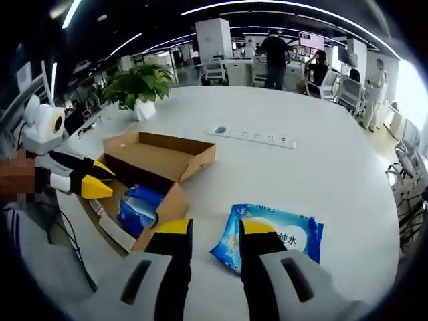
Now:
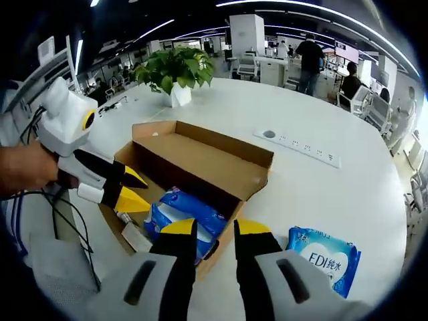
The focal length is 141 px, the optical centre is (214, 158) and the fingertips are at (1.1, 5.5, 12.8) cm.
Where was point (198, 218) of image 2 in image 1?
[151, 203]
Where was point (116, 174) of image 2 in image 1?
[84, 168]
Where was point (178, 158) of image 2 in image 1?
[139, 161]
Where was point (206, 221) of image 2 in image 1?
[156, 203]
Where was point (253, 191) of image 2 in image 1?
[181, 173]
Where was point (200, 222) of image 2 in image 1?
[152, 205]
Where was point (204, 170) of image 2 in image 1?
[157, 167]
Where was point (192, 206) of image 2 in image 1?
[147, 195]
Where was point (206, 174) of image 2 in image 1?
[158, 169]
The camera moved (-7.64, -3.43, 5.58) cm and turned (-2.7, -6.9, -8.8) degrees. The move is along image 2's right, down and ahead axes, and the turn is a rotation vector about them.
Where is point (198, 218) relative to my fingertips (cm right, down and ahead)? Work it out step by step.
Same point in image 1: (151, 203)
Lens distortion: too large to triangulate
Depth by eye ≈ 19.8 cm
Right of the camera ≈ -2.4 cm
Down from the camera ≈ 9.2 cm
Offset = (right, down, depth) - fingertips = (-2.4, 9.2, 19.8) - (1.1, 5.5, 12.8) = (-3.5, 3.7, 7.0) cm
Between the fingers? no
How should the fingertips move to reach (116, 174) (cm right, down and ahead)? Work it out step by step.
Same point in image 1: (84, 168)
Lens distortion: too large to triangulate
Depth by eye ≈ 17.1 cm
Right of the camera ≈ -14.6 cm
Down from the camera ≈ 2.5 cm
Offset = (right, down, depth) - fingertips = (-14.6, 2.5, 17.1) - (1.1, 5.5, 12.8) = (-15.7, -3.0, 4.3) cm
Between the fingers? no
